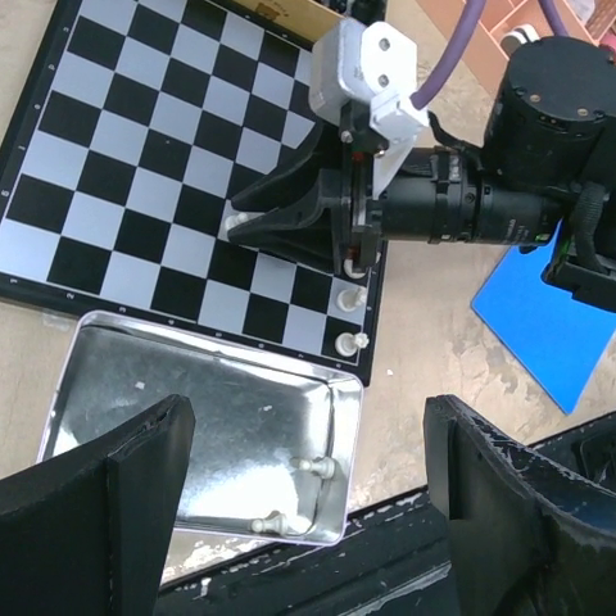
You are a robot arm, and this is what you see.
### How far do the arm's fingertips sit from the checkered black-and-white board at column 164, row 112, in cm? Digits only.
32.1

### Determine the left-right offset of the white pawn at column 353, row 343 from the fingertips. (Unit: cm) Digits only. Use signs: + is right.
+1.5

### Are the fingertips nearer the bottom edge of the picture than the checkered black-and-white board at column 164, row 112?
yes

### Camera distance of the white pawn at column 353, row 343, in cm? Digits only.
42.6

